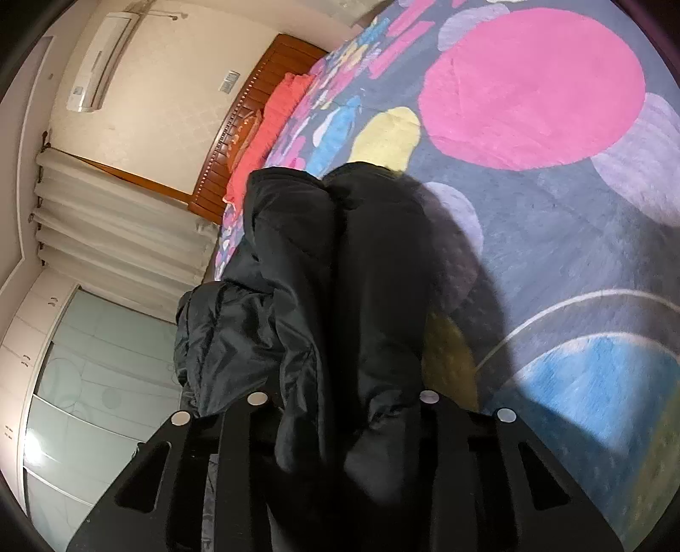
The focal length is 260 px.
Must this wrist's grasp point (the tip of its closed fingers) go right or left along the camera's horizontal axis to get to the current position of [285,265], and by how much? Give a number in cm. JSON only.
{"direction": "left", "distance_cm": 2.5}

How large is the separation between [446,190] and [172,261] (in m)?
2.335

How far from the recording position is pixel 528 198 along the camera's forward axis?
8.2 cm

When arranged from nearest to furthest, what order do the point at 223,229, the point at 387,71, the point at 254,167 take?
the point at 387,71 → the point at 254,167 → the point at 223,229

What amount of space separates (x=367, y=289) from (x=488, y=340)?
5.1cm

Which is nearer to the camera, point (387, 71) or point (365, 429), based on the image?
point (365, 429)

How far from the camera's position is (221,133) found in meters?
1.424

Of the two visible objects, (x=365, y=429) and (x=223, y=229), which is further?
(x=223, y=229)

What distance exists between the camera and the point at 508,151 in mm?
92

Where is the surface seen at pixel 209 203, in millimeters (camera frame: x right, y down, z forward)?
(-1011, -617, 1715)

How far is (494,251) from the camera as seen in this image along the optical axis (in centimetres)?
9.3

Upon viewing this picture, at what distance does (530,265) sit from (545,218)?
1.9 cm

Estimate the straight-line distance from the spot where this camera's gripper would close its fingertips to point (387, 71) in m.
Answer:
0.321

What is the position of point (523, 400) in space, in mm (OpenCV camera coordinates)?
(62, 40, 68)

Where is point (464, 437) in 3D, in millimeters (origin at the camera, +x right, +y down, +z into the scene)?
(36, 44, 61)

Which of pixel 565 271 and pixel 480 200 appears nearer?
pixel 565 271

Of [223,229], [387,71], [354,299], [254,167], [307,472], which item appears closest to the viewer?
[307,472]

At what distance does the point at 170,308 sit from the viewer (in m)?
2.232

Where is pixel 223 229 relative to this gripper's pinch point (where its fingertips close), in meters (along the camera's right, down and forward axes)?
(-0.858, -0.433, 1.567)

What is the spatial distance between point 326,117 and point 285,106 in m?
0.900

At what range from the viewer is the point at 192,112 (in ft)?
4.237

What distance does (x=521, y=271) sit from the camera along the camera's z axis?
8.1 cm

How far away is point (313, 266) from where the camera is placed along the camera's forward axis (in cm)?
10.6

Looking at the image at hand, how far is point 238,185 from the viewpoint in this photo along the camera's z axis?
4.300ft

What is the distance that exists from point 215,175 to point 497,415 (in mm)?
2002

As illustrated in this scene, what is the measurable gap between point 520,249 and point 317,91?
35.06 inches

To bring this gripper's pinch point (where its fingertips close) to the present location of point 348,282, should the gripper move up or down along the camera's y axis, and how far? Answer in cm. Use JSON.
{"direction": "up", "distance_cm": 3.8}
